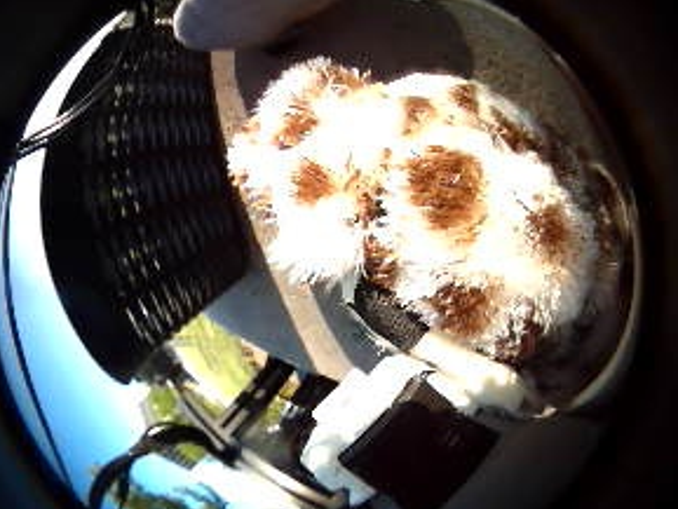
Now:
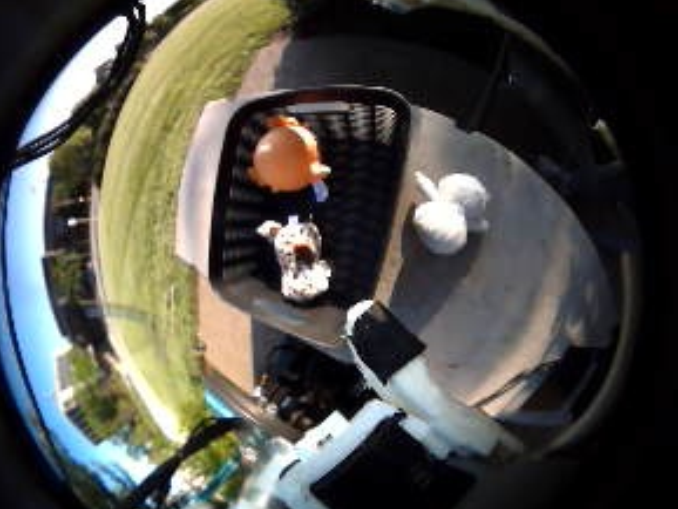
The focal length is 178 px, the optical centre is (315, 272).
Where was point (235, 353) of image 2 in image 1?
hidden
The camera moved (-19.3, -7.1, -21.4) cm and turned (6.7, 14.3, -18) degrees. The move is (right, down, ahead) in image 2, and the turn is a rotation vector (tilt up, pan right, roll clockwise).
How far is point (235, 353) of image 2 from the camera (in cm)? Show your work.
Match in image 1: hidden, so can't triangulate
Depth by eye ≈ 150.8 cm
